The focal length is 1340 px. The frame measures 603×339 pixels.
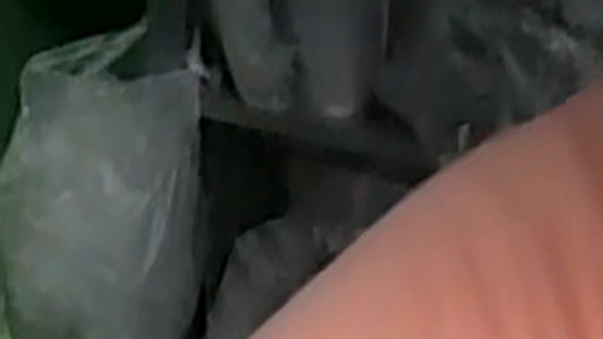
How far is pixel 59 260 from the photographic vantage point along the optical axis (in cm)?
136.9

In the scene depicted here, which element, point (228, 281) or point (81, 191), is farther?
point (228, 281)

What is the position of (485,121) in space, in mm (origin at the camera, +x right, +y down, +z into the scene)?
(172, -45, 1254)

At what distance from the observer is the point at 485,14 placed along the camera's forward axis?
1235mm

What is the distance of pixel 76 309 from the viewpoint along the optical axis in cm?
141.7

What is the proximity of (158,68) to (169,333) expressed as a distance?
0.33 metres

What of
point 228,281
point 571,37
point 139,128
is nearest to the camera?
point 571,37

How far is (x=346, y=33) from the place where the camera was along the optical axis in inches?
48.98

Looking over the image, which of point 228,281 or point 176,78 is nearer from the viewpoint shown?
point 176,78

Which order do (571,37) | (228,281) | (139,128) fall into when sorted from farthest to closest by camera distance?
(228,281)
(139,128)
(571,37)

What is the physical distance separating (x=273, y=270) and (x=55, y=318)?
0.31m

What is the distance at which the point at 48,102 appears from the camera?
4.522 feet

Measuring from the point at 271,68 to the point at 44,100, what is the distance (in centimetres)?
26.1

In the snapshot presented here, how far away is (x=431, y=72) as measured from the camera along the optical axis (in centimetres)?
121.8

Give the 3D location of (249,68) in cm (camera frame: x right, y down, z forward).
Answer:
(-4.9, -9.6, 127.2)

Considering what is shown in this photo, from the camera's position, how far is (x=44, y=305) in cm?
139.5

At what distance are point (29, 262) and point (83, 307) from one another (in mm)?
82

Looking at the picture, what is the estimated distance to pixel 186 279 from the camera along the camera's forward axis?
148.0 centimetres

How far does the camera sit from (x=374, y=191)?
1862mm

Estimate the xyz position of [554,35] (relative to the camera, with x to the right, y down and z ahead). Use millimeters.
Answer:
(228, -121, 1205)

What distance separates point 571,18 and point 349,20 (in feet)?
0.67

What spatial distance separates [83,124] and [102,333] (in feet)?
0.80
